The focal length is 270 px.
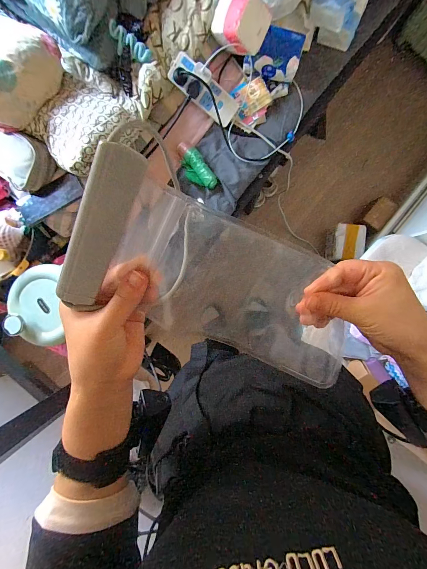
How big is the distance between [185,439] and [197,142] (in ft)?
2.41

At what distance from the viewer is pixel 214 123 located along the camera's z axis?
75.8 cm

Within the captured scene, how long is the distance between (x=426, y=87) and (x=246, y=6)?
3.086ft

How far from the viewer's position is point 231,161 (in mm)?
760

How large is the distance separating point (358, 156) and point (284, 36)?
0.64 metres

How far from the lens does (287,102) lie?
75.3cm

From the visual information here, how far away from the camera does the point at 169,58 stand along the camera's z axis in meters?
0.69

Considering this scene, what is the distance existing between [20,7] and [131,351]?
95.8 centimetres

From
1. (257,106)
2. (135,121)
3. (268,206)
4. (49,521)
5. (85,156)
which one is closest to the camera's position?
(49,521)

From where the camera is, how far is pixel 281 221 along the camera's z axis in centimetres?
116.6

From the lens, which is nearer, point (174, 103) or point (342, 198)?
point (174, 103)

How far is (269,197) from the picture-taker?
3.765 ft

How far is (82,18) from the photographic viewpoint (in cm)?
60.1

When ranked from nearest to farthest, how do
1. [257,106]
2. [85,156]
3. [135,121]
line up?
1. [85,156]
2. [135,121]
3. [257,106]

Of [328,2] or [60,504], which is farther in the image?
[328,2]

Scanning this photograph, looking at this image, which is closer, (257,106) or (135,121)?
(135,121)

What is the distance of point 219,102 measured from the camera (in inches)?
28.25

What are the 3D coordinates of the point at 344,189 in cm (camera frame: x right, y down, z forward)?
(56.1, -40.7, 117.4)

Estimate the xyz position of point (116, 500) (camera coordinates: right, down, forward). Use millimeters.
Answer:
(-89, 198, 251)

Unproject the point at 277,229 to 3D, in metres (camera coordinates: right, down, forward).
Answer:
(0.279, -0.237, 1.186)

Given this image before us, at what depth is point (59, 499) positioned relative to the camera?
23.1 cm

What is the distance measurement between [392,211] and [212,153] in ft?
2.55
